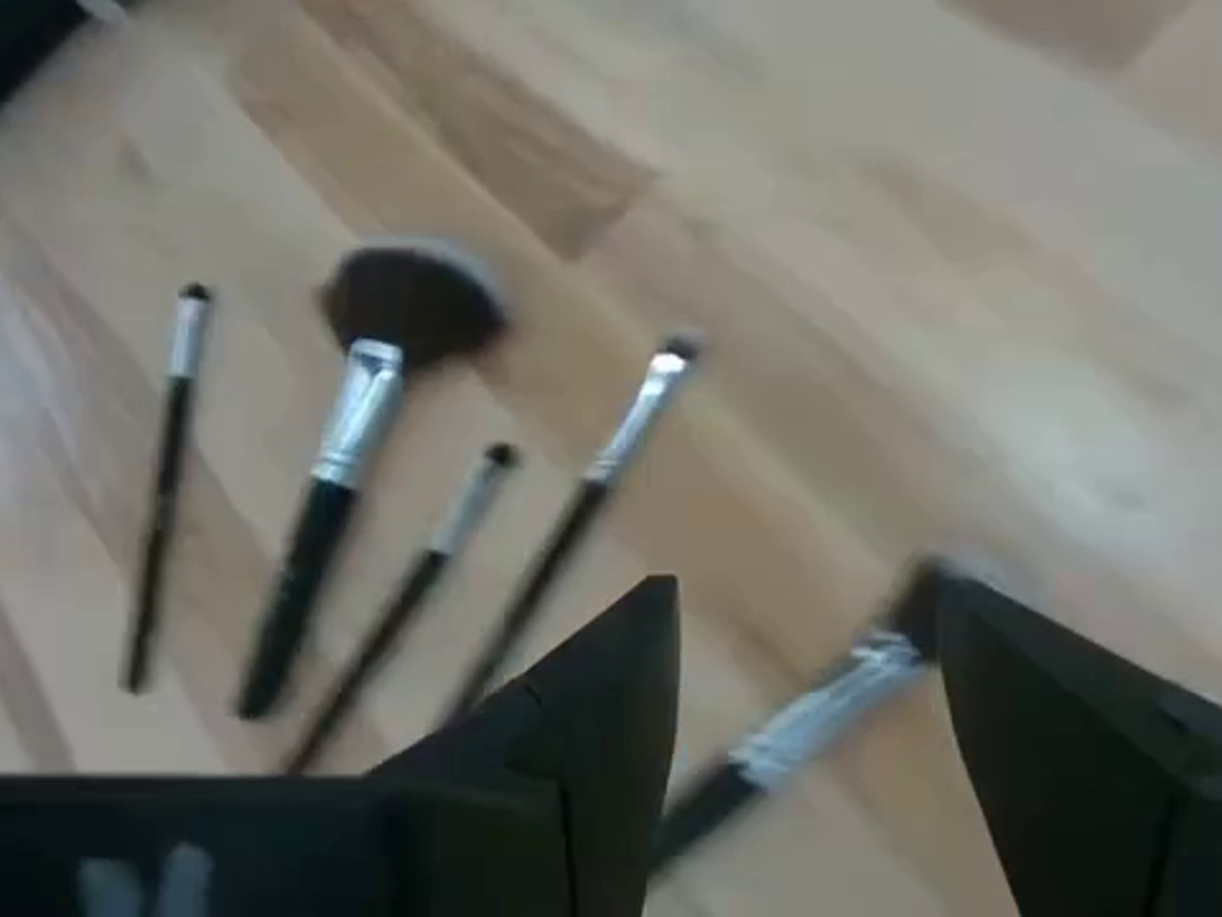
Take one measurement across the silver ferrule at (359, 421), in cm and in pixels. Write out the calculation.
True size ~ 4.4 cm
Opposite edges: (340, 483), (384, 344)
Apparent size = sqrt((384 - 340)**2 + (483 - 344)**2) = 146 px
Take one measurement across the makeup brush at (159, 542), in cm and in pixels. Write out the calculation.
True size ~ 14.1 cm
Opposite edges: (138, 692), (197, 284)
Apparent size = sqrt((197 - 138)**2 + (692 - 284)**2) = 412 px
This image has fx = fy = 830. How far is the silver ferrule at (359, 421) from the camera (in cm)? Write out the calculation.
Distance = focal length * true size / apparent size = 830 * 4.4 / 146 = 25.0 cm
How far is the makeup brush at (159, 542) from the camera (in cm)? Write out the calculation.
Distance = focal length * true size / apparent size = 830 * 14.1 / 412 = 28.4 cm
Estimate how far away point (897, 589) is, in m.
0.20
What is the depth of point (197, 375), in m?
0.28
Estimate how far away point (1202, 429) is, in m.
0.19
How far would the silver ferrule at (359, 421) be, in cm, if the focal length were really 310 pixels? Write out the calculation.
Distance = focal length * true size / apparent size = 310 * 4.4 / 146 = 9.3 cm
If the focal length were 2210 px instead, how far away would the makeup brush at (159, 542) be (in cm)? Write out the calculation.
Distance = focal length * true size / apparent size = 2210 * 14.1 / 412 = 75.6 cm
